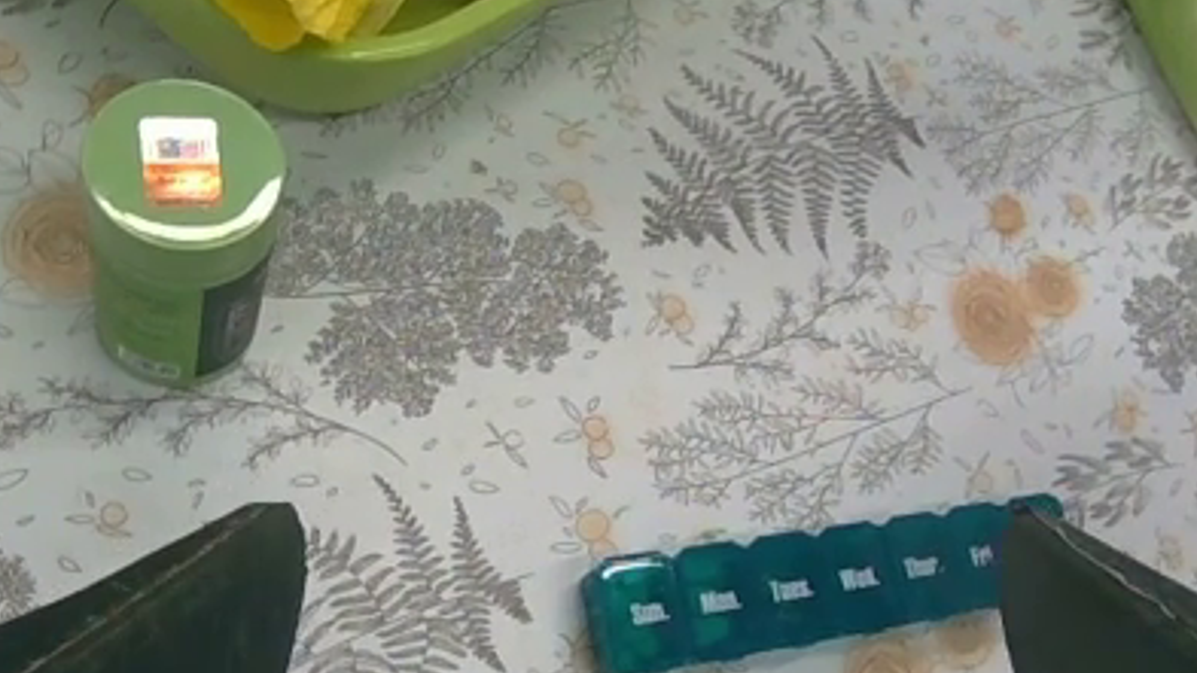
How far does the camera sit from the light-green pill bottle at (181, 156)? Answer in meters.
0.300 meters
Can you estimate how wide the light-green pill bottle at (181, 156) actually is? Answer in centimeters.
4.5 centimeters
